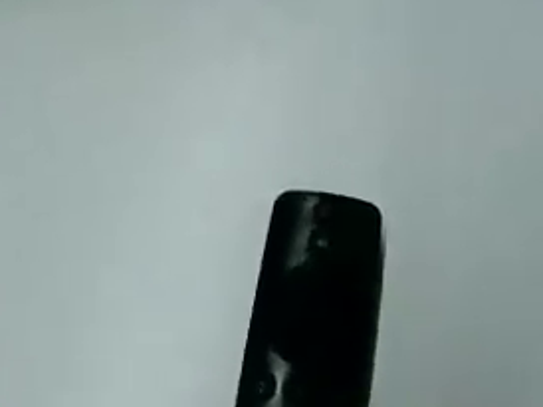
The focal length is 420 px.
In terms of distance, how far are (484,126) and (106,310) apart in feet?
0.60

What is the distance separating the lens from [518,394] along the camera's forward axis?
118 millimetres

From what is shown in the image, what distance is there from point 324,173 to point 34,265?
121 millimetres

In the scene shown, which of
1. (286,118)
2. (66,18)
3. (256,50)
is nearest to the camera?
(286,118)

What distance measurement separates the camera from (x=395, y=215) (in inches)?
6.10

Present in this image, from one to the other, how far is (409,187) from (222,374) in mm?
100

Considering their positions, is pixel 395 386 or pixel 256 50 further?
pixel 256 50

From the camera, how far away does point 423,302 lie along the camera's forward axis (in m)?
0.14

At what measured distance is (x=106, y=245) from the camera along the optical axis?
15.2 cm

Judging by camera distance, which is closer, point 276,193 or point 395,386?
point 395,386

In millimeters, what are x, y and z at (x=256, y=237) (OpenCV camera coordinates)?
(-5, 12, 151)

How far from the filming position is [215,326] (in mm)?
134

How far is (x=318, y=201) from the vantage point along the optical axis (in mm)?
141

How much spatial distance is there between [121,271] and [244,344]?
0.06 m

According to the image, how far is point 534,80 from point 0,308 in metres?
0.29

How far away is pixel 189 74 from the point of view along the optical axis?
0.656ft

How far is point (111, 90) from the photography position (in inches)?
7.81

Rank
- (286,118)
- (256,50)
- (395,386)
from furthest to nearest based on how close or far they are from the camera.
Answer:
(256,50) > (286,118) > (395,386)

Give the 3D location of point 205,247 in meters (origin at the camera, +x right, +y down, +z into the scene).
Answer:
(-0.024, 0.015, 0.150)

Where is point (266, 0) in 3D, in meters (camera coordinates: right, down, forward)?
(-0.003, -0.125, 0.235)

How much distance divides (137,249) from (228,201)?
38 millimetres

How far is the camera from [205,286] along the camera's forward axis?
14.2cm
